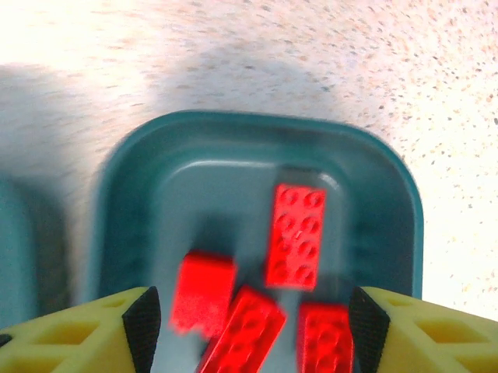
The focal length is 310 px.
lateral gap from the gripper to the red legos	right 0.027 m
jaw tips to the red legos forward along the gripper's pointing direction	0.091 m
